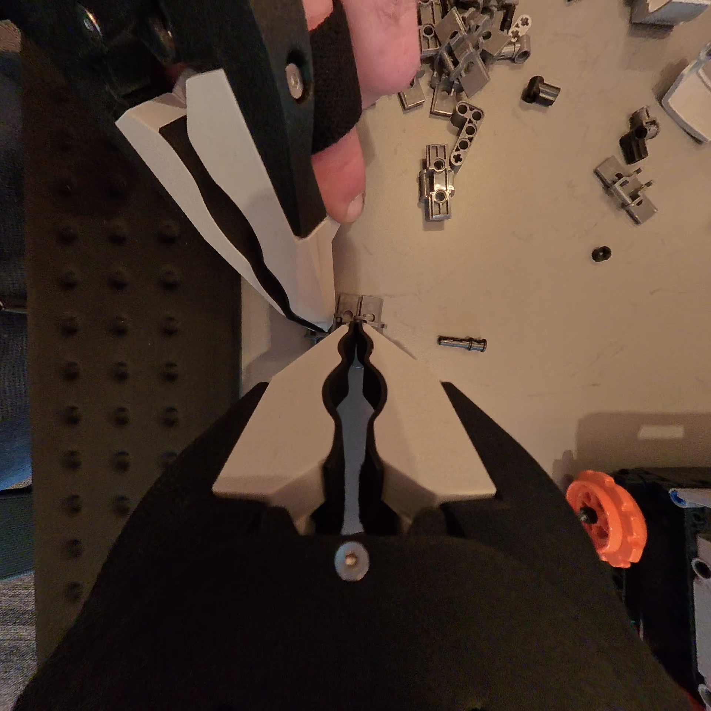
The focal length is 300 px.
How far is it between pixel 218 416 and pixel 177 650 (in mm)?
116

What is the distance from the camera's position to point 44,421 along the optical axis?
143 mm

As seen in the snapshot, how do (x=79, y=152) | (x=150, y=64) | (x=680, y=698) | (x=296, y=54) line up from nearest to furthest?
(x=680, y=698), (x=296, y=54), (x=150, y=64), (x=79, y=152)

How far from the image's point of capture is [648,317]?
16.3 cm

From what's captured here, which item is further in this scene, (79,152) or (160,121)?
(79,152)

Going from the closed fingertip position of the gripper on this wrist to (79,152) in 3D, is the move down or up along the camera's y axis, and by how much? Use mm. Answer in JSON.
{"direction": "up", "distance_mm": 80}

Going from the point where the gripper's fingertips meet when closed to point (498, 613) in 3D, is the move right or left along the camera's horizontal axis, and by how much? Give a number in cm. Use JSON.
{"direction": "right", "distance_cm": 2.1}

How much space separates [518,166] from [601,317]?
0.094m

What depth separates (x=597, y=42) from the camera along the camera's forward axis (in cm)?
16.0

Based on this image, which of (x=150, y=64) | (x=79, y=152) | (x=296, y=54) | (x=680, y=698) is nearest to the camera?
(x=680, y=698)

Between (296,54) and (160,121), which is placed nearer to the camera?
(296,54)

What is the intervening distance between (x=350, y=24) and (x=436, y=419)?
0.107 meters

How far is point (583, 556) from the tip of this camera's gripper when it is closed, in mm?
118

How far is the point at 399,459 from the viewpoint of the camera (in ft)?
0.233

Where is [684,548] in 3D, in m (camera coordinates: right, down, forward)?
(0.144, 0.085, 0.130)

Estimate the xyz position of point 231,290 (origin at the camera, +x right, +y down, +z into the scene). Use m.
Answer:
(-0.063, -0.033, 0.153)

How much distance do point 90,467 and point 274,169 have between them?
0.161 m

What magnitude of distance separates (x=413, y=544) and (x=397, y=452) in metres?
0.023

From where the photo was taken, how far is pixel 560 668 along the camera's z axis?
39 mm

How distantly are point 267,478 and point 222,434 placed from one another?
19 mm

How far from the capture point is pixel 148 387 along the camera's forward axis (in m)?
0.142

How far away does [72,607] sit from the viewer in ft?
0.471

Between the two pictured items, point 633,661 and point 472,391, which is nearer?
point 633,661

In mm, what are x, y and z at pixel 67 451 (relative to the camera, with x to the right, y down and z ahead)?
(-138, 46, 143)

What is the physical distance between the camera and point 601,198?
0.162 metres

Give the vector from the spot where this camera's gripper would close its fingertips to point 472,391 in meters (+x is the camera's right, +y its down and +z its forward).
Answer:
(0.064, 0.035, 0.012)

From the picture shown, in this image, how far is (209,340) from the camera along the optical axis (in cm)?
14.5
